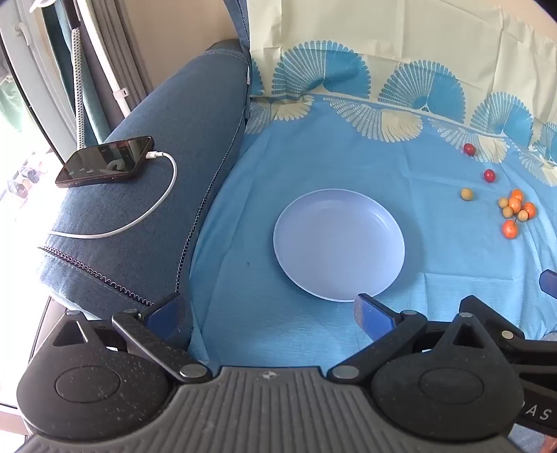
3D distance between the black smartphone located at (104, 162) and the spot at (331, 34) ... 0.580 metres
more remote of the black smartphone located at (104, 162) and the spot at (97, 293) ... The black smartphone located at (104, 162)
measured depth of the spot at (159, 260) ... 0.300 metres
closer: the spot at (92, 81) or the spot at (307, 235) ... The spot at (307, 235)
viewer distance to the spot at (331, 34) ... 0.490 metres
